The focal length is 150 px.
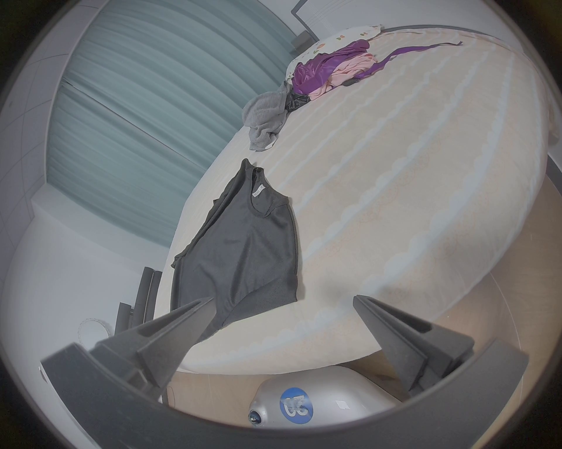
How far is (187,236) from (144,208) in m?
1.746

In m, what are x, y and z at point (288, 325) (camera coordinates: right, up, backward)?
(0.009, -0.118, -0.157)

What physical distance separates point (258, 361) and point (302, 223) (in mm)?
205

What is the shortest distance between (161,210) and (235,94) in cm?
172.1

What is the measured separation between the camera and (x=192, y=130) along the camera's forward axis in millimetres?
1249

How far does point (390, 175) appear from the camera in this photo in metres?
0.145

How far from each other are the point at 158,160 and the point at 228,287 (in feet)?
6.082

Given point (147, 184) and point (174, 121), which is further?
point (147, 184)

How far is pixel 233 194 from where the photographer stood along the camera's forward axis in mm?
425

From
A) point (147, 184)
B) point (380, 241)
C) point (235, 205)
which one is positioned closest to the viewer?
point (380, 241)

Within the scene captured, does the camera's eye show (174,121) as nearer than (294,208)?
No

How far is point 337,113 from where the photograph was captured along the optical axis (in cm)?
27.0

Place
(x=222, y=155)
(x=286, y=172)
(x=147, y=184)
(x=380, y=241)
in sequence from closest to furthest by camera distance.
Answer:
1. (x=380, y=241)
2. (x=286, y=172)
3. (x=222, y=155)
4. (x=147, y=184)

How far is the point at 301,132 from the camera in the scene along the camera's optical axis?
1.108ft

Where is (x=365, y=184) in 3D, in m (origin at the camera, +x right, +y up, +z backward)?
(0.103, 0.049, -0.166)

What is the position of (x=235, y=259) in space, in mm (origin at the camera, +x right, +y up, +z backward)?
(-86, -67, -283)

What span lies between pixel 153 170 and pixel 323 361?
211.7 centimetres

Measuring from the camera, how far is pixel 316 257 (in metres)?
0.175

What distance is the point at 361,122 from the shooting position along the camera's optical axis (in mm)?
210

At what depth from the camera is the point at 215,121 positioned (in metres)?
1.263

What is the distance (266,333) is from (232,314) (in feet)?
0.244

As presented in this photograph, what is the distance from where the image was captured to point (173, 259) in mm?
746

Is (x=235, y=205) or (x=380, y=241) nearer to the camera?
(x=380, y=241)
